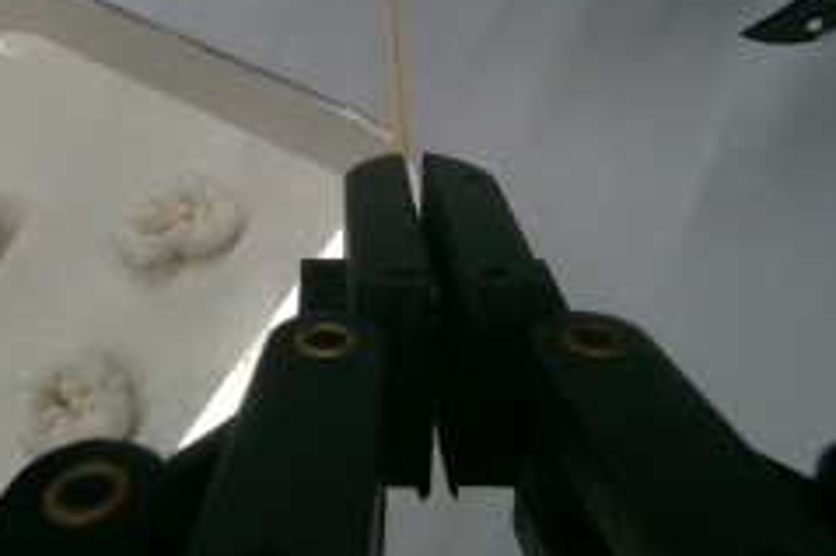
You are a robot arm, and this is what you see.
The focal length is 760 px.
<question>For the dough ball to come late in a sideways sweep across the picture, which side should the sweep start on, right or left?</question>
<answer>Right.</answer>
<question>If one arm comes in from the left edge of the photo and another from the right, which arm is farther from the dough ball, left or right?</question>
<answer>Right.</answer>
